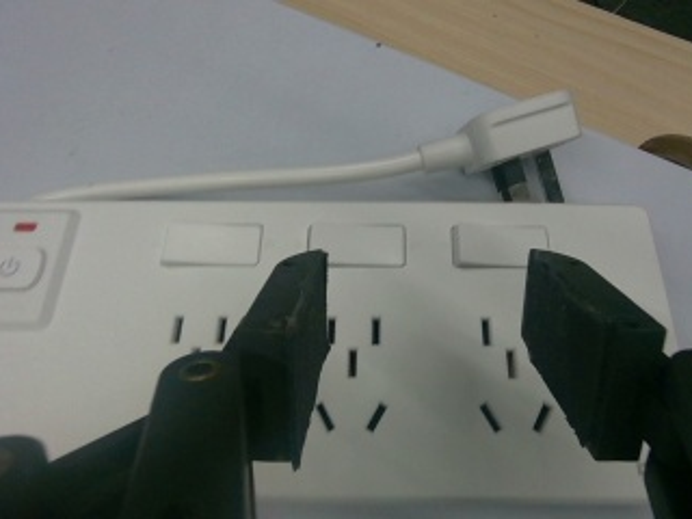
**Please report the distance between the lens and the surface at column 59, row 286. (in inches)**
5.8 in

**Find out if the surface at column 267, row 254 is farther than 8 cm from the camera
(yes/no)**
yes

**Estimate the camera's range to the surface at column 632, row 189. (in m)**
0.172 m

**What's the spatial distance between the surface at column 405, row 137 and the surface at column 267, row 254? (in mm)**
81 mm

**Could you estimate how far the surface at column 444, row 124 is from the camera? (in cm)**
19.2 cm

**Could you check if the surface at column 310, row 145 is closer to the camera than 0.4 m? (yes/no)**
yes

